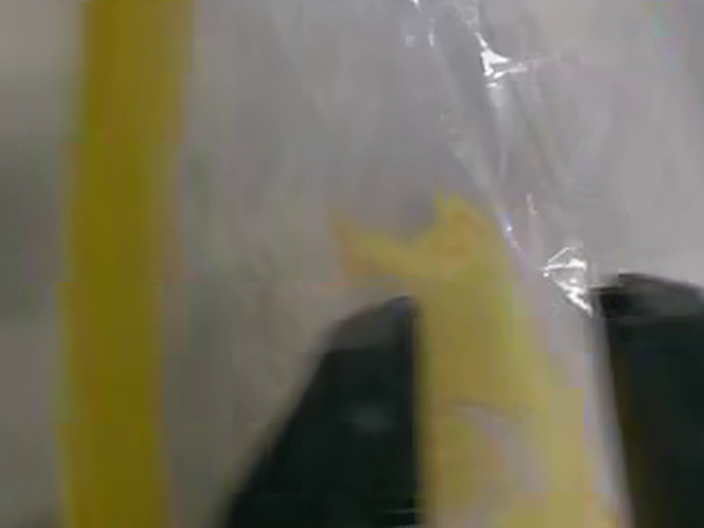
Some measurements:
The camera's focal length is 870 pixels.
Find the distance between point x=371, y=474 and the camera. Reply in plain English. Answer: It's roughly 6.9 cm from the lens.
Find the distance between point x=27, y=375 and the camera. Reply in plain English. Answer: It's roughly 9.9 cm from the lens.
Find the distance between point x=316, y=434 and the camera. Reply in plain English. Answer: It's roughly 7.3 cm from the lens.
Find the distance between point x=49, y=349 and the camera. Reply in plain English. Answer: It's roughly 10.3 cm from the lens.
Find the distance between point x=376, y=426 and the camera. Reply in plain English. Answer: It's roughly 7.3 cm from the lens.
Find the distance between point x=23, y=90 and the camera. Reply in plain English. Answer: It's roughly 11.3 cm from the lens.
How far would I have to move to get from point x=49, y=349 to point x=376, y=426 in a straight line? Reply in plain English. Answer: Approximately 4.8 cm.
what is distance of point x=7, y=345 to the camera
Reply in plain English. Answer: The camera is 9.8 cm from point x=7, y=345.
